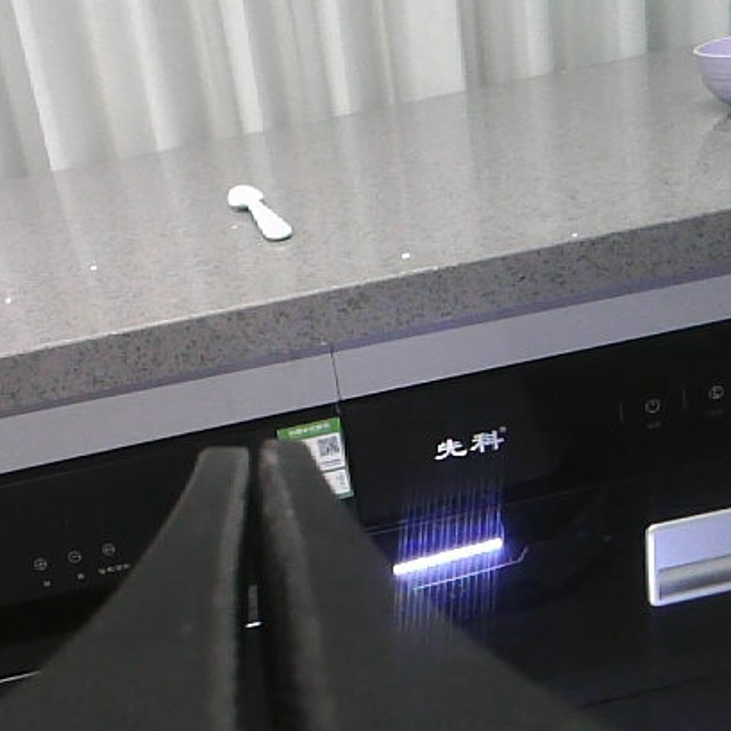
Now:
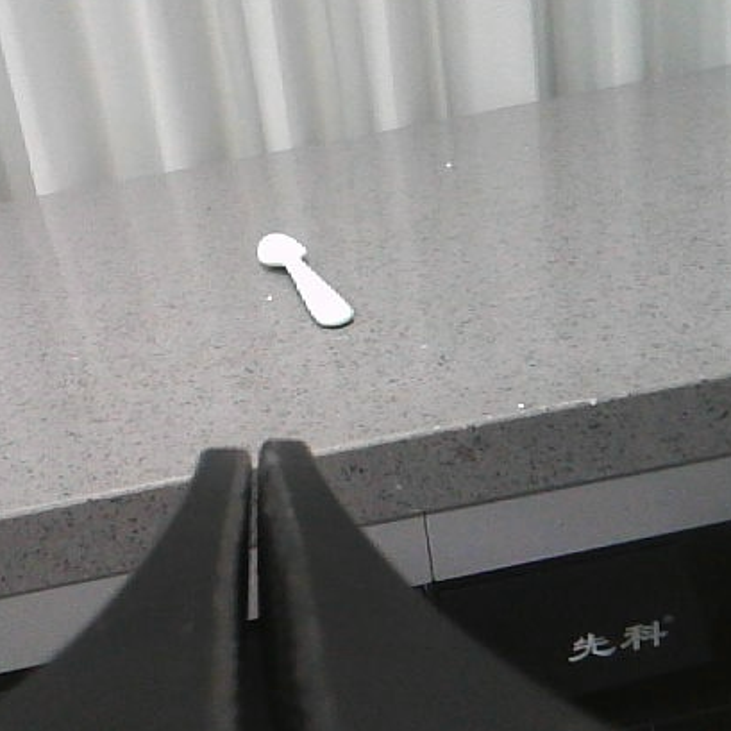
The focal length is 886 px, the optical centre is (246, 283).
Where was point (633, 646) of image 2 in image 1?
[479, 449]
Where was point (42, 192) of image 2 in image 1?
[55, 168]
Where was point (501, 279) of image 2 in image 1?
[399, 208]
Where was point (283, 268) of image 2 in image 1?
[246, 208]
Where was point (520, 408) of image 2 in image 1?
[390, 274]
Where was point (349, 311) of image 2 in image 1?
[290, 231]
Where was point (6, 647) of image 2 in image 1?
[52, 441]
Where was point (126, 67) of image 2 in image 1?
[124, 64]
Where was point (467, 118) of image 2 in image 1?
[406, 105]
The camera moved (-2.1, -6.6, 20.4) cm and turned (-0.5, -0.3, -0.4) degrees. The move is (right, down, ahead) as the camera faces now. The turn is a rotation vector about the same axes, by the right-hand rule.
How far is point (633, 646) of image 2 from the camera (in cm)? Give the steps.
Match in image 1: (479, 449)
Lens distortion: small
Corrected for the turn = (479, 449) rotated by (0.5, 0.3, 0.4) degrees = (482, 443)
Parallax in y = 443 - 646 = -203 px
Pixels from centre = 443 - 283 = 160 px
Depth = (focal length * move down - pixels from centre * move ahead) / parallax = (886 * (-6.6) - 160 * 20.4) / (-203) = (-5847.6 - 3264) / (-203) = -9111.6 / (-203) = 44.9 cm
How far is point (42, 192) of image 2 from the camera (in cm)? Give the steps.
Match in image 1: (55, 168)
Lens distortion: small
Corrected for the turn = (55, 168) rotated by (0.5, 0.3, 0.4) degrees = (60, 159)
Parallax in y = 159 - 192 = -33 px
Pixels from centre = 159 - 283 = -124 px
Depth = (focal length * move down - pixels from centre * move ahead) / parallax = (886 * (-6.6) - (-124) * 20.4) / (-33) = (-5847.6 - (-2529.6)) / (-33) = -3318 / (-33) = 100.5 cm
